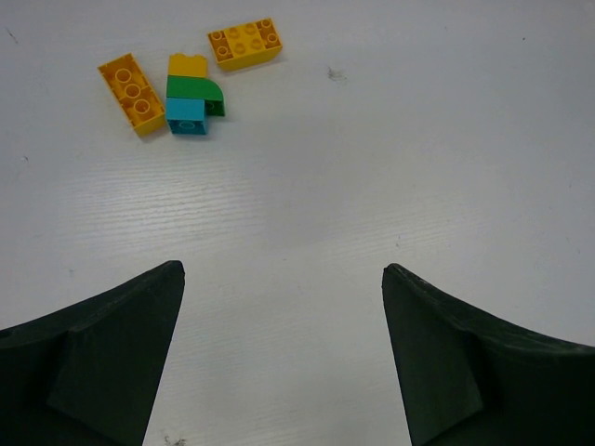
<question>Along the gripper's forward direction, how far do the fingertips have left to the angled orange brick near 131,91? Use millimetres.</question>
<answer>Something like 205 mm.</answer>
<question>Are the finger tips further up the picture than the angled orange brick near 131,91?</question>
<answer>No.</answer>
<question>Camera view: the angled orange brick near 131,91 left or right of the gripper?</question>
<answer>Left, judging by the image.</answer>
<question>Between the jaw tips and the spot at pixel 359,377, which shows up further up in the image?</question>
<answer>The jaw tips are further up in the image.</answer>
